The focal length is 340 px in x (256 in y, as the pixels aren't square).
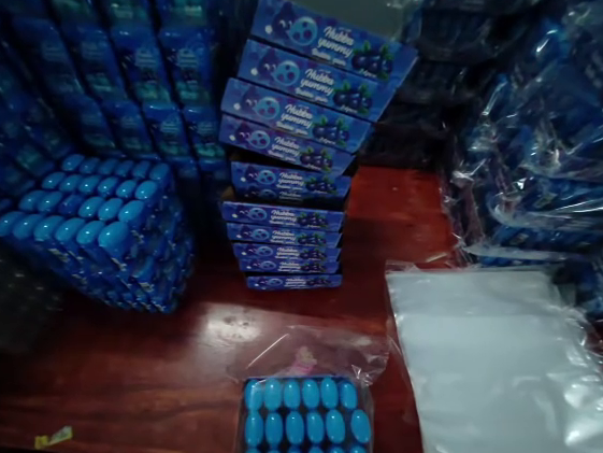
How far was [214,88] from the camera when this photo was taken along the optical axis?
0.34 m

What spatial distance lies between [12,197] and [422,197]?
2.063 feet

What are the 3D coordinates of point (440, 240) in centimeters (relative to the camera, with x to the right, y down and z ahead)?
(23.6, 3.7, 60.5)

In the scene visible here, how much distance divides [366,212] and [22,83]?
51.1cm

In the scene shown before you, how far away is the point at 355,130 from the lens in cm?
32.1

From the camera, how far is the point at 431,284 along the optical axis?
1.614 ft

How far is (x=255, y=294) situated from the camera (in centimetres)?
48.3

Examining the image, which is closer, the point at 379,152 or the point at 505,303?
the point at 505,303

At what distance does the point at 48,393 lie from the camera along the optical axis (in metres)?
0.34

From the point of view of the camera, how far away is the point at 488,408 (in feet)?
1.14

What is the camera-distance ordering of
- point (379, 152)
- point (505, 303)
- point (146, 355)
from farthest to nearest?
point (379, 152), point (505, 303), point (146, 355)

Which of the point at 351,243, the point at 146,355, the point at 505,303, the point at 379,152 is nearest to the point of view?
the point at 146,355

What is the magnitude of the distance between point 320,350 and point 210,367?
144 mm

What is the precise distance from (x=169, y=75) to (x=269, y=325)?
371 millimetres

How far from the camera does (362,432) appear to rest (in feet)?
0.92

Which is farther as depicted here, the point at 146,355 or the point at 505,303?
the point at 505,303

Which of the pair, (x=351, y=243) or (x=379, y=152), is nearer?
(x=351, y=243)

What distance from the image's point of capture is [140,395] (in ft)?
1.14

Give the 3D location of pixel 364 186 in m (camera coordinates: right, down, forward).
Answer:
(0.124, -0.098, 0.735)

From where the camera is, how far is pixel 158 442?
0.31m

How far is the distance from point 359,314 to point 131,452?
0.36 m

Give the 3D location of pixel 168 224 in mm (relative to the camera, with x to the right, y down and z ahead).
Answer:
(-157, -1, 400)

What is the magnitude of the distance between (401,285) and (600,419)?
29.1 cm
